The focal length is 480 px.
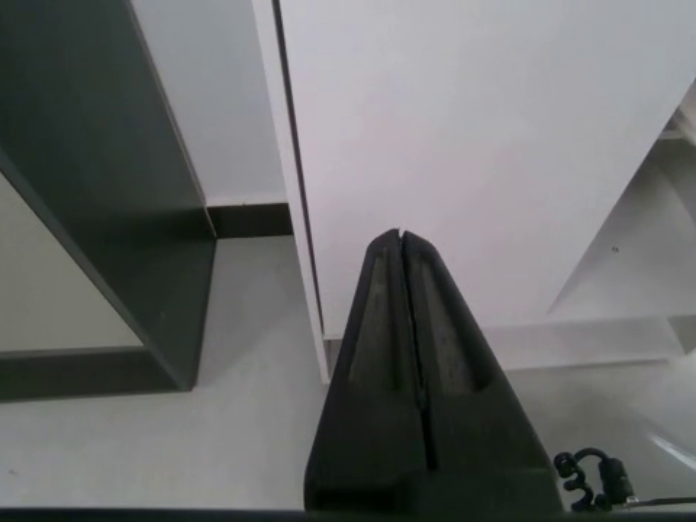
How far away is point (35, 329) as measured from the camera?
37.2cm

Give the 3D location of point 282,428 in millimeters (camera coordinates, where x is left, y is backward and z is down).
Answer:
(65, -470, 166)

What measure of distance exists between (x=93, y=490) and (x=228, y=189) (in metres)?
0.329

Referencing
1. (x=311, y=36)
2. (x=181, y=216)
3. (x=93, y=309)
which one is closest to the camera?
(x=311, y=36)

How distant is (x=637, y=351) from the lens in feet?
1.607

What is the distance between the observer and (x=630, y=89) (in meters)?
0.217

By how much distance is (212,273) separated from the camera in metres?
0.581

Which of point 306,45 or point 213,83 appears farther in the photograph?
point 213,83

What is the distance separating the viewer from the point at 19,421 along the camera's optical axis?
47.8 centimetres

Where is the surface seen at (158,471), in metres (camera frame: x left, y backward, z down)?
(0.179, -0.449, 0.200)

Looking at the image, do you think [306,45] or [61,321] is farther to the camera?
[61,321]

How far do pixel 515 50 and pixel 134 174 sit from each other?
0.982 ft

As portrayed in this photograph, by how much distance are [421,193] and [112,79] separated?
0.804 feet

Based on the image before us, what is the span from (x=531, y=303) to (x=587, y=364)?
169 mm

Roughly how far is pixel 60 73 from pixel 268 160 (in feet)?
0.819

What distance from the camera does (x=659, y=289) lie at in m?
0.425

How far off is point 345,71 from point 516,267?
0.199 metres

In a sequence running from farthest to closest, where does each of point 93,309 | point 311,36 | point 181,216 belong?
point 181,216 > point 93,309 > point 311,36

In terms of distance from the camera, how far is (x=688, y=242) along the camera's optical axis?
44.8cm

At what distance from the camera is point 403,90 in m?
0.215

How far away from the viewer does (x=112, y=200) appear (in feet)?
1.123

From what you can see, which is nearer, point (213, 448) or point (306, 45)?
point (306, 45)

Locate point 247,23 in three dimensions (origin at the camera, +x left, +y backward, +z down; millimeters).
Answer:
(85, -405, -200)
